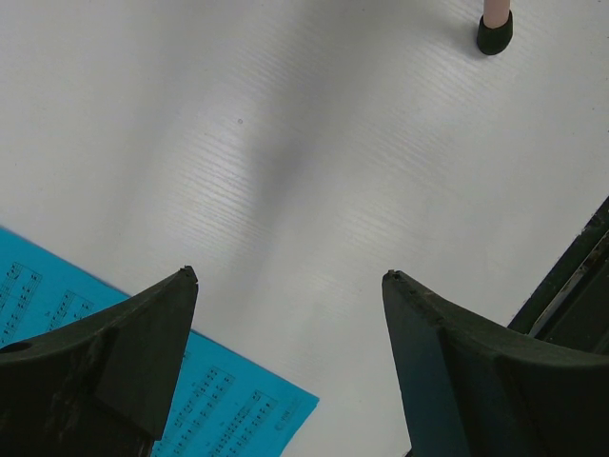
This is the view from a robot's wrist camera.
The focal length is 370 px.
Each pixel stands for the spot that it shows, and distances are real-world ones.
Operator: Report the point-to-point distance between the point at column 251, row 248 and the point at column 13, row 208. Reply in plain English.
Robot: Straight-line distance, the point at column 251, row 248 to the point at column 13, row 208: 17 cm.
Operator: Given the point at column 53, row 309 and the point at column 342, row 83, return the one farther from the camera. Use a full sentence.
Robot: For the point at column 53, row 309 versus the point at column 342, row 83, the deeper object is the point at column 53, row 309.
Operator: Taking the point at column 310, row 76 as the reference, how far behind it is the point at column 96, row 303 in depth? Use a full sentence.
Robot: Relative to the point at column 310, row 76, the point at column 96, row 303 is further back by 4 cm.
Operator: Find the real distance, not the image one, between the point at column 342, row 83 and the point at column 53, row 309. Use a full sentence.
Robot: The distance from the point at column 342, row 83 to the point at column 53, row 309 is 27 cm.
